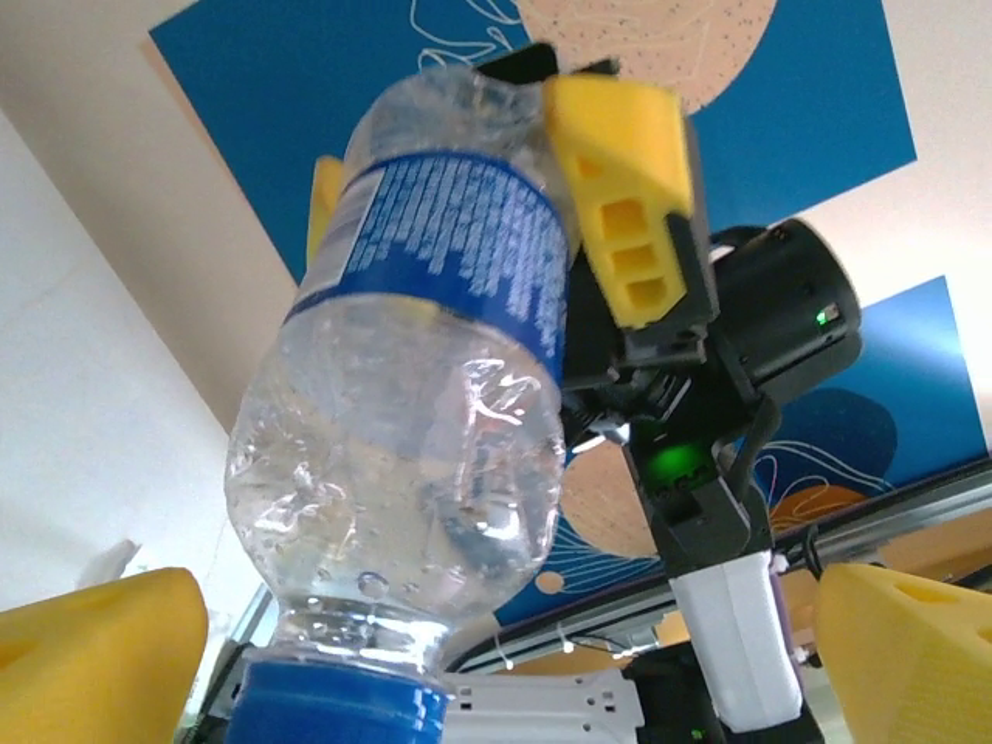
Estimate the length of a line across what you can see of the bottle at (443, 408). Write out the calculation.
True size ≈ 5.3 cm
Endpoints: (244, 398), (558, 415)
Size in pixels = √((558 - 244)² + (415 - 398)²) = 314 px
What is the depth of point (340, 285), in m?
0.101
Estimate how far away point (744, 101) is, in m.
0.571
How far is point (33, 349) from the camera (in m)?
0.461
